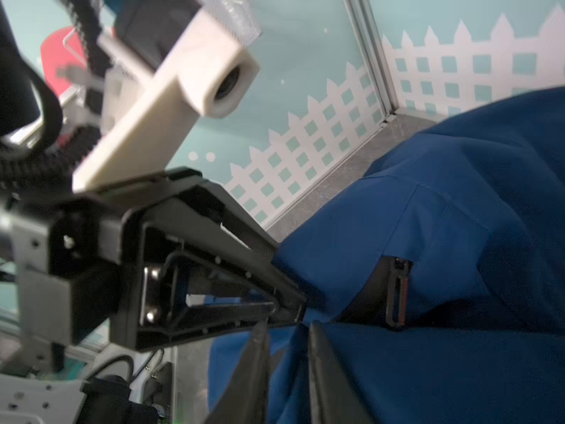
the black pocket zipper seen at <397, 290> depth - 12.3 centimeters
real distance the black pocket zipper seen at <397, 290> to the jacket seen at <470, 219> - 5.0 centimeters
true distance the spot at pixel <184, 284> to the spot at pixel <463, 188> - 15.4 centimeters
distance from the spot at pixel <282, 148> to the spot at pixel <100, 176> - 52.2 centimeters
